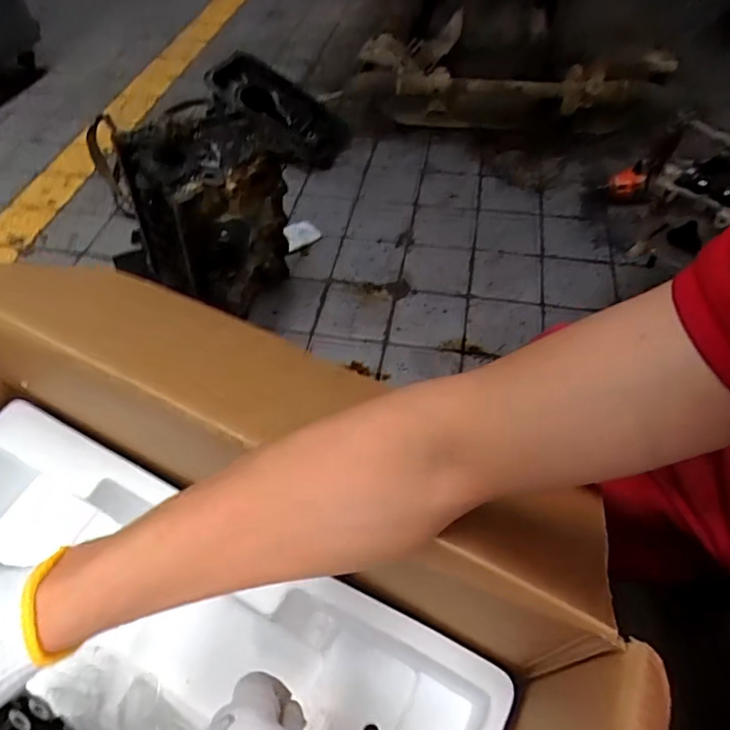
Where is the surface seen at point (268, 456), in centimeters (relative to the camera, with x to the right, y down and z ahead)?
(-5.7, 5.4, 30.1)

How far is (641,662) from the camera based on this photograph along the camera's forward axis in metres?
0.290

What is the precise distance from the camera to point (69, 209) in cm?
129.7

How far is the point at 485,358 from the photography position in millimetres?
1009

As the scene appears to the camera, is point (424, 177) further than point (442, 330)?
Yes

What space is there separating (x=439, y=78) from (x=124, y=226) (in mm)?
945

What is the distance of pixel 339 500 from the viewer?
0.290 m

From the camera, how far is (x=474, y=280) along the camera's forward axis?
112.9 centimetres

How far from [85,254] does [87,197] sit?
0.596ft

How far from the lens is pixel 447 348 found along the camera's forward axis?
102.4 centimetres

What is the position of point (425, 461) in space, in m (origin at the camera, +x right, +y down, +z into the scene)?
(0.034, 0.055, 0.292)

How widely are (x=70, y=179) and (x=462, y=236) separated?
1108mm

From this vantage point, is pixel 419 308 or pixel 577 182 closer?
pixel 419 308

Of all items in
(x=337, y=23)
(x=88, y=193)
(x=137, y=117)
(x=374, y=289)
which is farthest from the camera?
(x=337, y=23)

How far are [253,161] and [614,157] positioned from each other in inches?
39.49

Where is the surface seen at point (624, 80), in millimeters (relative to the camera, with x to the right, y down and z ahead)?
(662, -725, 1310)

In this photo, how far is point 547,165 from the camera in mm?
1410

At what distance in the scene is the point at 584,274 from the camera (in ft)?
3.687

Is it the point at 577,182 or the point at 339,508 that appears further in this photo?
the point at 577,182

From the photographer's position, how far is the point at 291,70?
6.645ft

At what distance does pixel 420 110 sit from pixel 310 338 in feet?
2.660

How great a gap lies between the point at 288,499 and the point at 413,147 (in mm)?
1348

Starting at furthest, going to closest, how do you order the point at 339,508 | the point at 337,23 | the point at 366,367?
the point at 337,23 → the point at 366,367 → the point at 339,508
